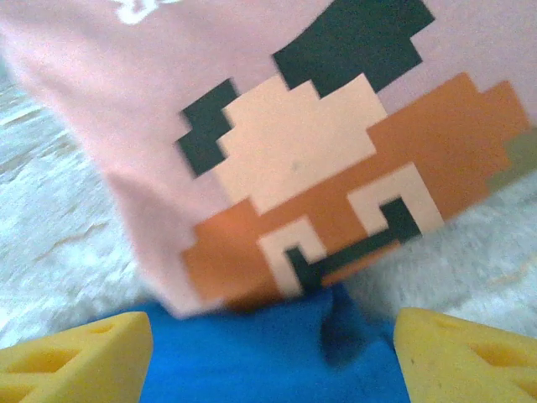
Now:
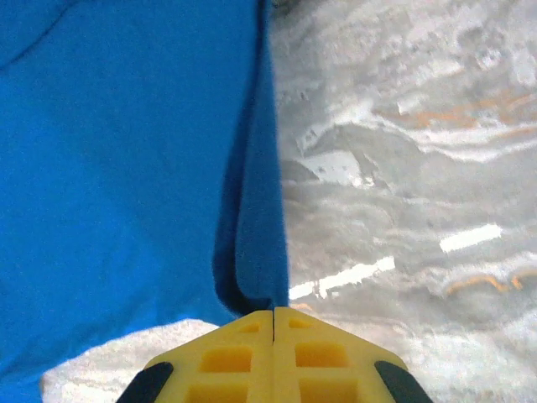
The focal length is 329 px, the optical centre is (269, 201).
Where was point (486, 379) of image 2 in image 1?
out of view
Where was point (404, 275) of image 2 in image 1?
out of view
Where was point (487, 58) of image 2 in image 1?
out of view
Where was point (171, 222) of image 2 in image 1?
out of view
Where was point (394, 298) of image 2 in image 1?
out of view
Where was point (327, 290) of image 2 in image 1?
out of view
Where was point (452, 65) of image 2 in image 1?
out of view
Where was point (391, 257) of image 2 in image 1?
out of view
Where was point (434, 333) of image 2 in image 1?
out of view
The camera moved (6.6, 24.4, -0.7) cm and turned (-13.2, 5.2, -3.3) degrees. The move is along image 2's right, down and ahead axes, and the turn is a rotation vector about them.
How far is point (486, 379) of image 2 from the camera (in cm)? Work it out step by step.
Same point in image 1: out of view, so can't triangulate
Depth by eye ≈ 20.0 cm
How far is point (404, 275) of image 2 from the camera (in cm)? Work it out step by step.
Same point in image 1: out of view, so can't triangulate
Depth by eye ≈ 19.5 cm
